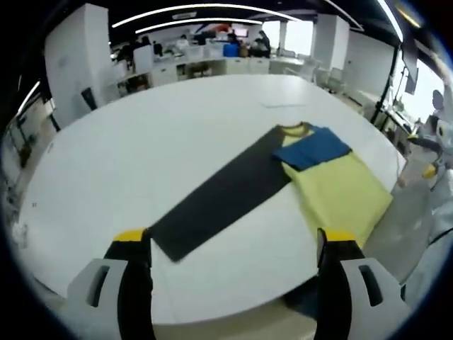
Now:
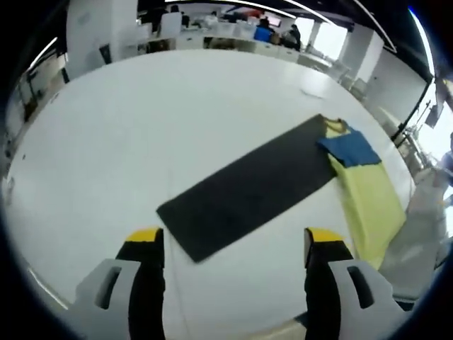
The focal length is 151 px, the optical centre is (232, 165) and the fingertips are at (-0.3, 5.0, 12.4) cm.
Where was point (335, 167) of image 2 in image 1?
[288, 173]
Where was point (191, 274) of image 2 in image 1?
[173, 272]
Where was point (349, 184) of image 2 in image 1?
[303, 186]
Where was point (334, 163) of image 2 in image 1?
[287, 170]
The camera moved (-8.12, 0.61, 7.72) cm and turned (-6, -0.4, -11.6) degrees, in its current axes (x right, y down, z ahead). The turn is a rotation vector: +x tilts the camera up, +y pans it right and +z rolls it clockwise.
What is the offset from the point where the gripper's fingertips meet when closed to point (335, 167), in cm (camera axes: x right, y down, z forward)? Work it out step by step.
Same point in image 1: (288, 173)
Lens distortion: too large to triangulate
Estimated depth ≈ 25.9 cm
Right of the camera ≈ 21.4 cm
Down from the camera ≈ 0.4 cm
From the fingertips = (right, down, depth) - fingertips = (21.4, 0.4, 25.9) - (-0.3, 5.0, 12.4) = (21.7, -4.6, 13.5) cm
Between the fingers? no
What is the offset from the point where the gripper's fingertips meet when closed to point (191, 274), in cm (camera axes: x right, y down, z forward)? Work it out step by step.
Same point in image 1: (173, 272)
Lens distortion: too large to triangulate
Estimated depth ≈ 13.6 cm
Right of the camera ≈ -4.8 cm
Down from the camera ≈ 12.6 cm
From the fingertips = (right, down, depth) - fingertips = (-4.8, 12.6, 13.6) - (-0.3, 5.0, 12.4) = (-4.5, 7.6, 1.2) cm
Between the fingers? no
